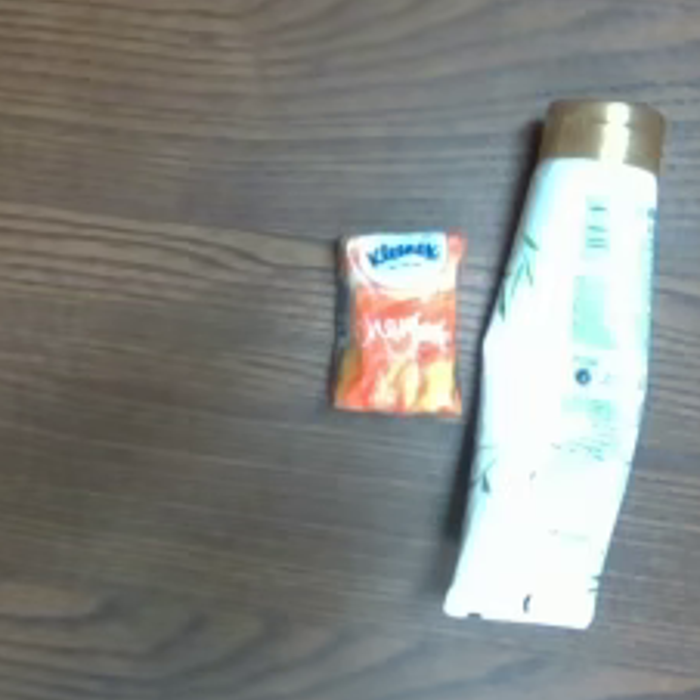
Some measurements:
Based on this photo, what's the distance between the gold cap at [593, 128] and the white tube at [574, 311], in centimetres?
Straight line: 7.6 centimetres.
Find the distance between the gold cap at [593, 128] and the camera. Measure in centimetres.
The camera is 41.1 centimetres from the gold cap at [593, 128].
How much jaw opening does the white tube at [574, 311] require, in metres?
Best guess: 0.062 metres.
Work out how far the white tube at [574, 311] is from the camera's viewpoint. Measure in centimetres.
About 39.8 centimetres from the camera.
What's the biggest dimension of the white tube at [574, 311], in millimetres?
208 millimetres.
